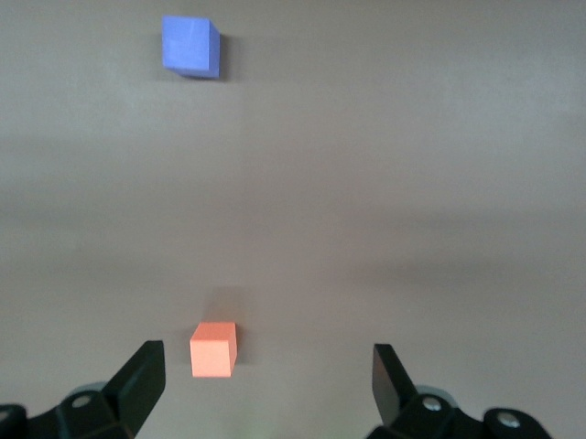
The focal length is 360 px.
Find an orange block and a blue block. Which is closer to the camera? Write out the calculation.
Orange block: at (212, 343), depth ≈ 54.6 cm
Blue block: at (189, 37), depth ≈ 44.5 cm
Comparison: 44.5 < 54.6
Answer: blue block
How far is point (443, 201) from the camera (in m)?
0.552
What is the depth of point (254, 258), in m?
0.574
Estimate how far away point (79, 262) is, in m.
0.576
